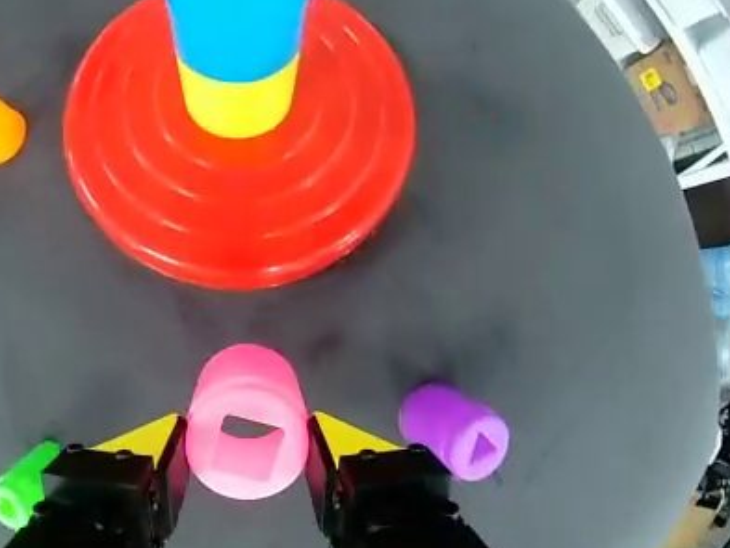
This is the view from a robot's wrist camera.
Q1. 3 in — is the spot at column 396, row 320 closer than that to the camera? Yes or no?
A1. No.

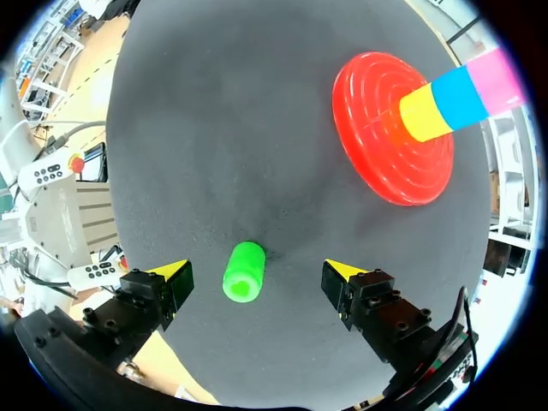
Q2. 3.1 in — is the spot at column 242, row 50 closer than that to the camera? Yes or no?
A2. No.

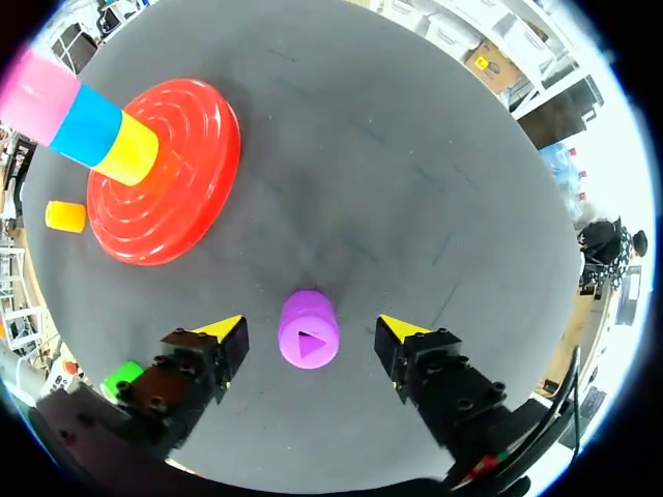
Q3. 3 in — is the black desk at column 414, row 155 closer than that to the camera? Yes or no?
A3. No.

